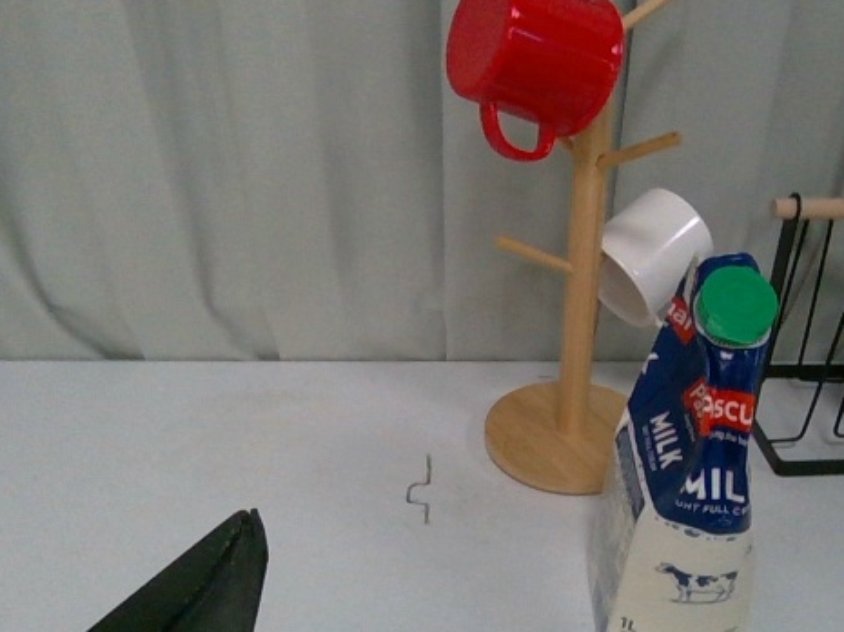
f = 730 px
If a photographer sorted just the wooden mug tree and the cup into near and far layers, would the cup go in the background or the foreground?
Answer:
the foreground
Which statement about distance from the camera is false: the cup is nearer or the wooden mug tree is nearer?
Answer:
the wooden mug tree is nearer
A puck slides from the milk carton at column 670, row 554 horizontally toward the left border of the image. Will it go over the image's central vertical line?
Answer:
yes
